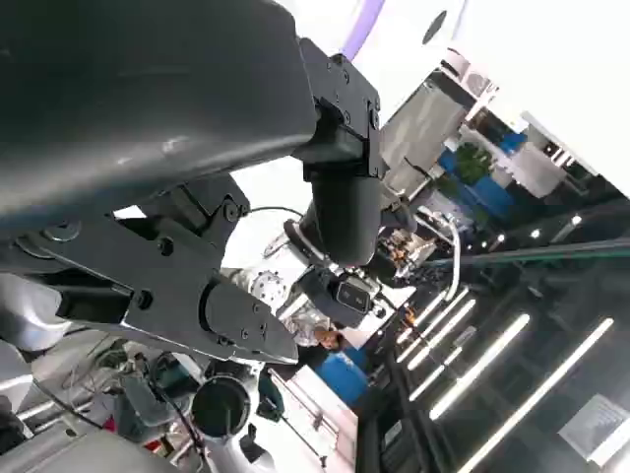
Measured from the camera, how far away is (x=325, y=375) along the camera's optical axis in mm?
4660

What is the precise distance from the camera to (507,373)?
11.295 feet

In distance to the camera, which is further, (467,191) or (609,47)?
(467,191)

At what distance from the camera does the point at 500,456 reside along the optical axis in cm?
276.0

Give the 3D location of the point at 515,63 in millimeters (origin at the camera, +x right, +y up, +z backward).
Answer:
(353, 318, -696)

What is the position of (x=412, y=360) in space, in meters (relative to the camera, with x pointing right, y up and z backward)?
(1.150, -1.524, -4.818)

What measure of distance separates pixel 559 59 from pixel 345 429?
4.018 meters

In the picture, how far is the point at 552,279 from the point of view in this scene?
11.683ft

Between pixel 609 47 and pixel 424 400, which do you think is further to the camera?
pixel 424 400

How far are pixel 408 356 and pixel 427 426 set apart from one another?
4.383ft

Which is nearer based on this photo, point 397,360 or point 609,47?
point 609,47

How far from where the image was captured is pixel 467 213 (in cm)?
496.5

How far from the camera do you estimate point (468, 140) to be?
4.376 m

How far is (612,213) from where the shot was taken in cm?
344.2

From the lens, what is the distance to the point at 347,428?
13.139 feet

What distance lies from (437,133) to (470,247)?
1.987 metres

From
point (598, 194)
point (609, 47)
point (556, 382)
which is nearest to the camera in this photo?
point (609, 47)

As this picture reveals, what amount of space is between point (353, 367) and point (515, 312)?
6.329ft

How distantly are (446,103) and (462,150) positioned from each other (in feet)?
3.447

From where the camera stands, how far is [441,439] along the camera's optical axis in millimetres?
3394

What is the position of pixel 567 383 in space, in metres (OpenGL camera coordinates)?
(1.730, -1.025, -2.685)

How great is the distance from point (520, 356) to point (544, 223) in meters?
1.634

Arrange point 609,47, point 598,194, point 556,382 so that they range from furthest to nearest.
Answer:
point 598,194 → point 556,382 → point 609,47
